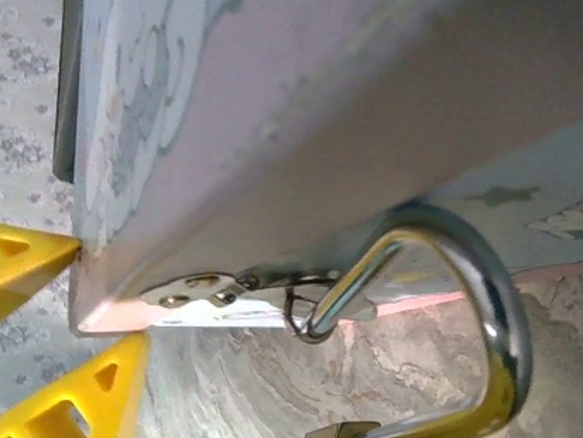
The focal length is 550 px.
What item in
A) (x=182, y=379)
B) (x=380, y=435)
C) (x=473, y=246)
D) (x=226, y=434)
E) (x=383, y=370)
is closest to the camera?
(x=473, y=246)

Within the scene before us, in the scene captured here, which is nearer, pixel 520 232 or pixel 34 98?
pixel 520 232

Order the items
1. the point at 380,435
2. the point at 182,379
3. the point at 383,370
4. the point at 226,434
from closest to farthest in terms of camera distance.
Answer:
1. the point at 380,435
2. the point at 383,370
3. the point at 226,434
4. the point at 182,379

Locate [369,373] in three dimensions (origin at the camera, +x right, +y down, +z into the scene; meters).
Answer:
(0.022, 0.044, 0.152)

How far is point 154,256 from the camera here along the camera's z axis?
0.255 feet

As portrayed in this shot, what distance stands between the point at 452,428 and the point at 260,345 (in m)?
0.17

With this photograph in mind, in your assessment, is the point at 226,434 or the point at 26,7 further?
the point at 26,7

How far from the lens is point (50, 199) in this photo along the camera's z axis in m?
0.76

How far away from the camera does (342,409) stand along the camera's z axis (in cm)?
16.3

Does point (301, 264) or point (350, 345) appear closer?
point (301, 264)

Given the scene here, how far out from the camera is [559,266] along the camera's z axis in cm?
8.7

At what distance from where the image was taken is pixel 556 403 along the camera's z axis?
95 millimetres

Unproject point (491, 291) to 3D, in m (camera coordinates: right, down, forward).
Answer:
(0.019, 0.007, 0.051)

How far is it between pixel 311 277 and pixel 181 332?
0.862 feet

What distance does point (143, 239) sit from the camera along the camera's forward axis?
81mm

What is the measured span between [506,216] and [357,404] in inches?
4.30

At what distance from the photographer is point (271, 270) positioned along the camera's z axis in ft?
0.28

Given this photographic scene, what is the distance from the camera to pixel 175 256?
0.08 metres

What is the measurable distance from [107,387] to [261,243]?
86 mm

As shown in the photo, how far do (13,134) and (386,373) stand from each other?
730 millimetres

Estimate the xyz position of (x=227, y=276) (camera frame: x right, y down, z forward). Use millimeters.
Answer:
(-10, 9, 88)

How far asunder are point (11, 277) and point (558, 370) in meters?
0.12

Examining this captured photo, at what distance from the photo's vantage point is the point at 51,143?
77.0 cm
